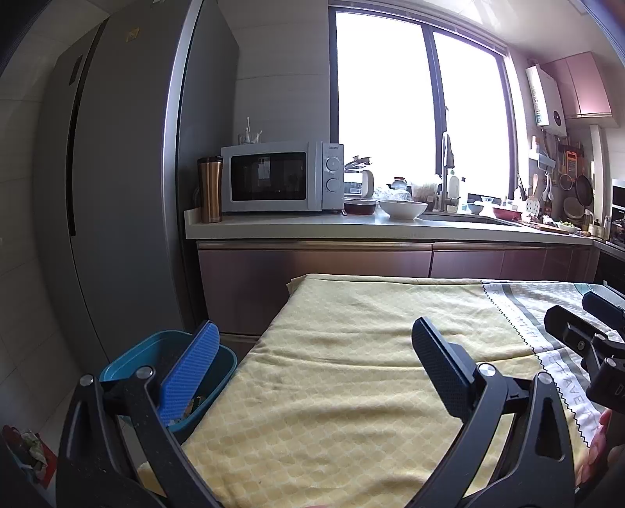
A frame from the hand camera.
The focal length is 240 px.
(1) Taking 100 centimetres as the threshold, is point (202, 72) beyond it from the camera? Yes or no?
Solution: No.
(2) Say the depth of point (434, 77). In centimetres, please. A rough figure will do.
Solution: 110 centimetres.
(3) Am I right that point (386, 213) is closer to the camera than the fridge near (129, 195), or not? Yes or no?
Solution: No.
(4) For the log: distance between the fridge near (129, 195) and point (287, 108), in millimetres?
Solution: 874 millimetres.
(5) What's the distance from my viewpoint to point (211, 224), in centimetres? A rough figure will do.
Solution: 65 centimetres.
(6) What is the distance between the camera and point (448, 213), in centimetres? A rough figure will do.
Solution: 113 centimetres.
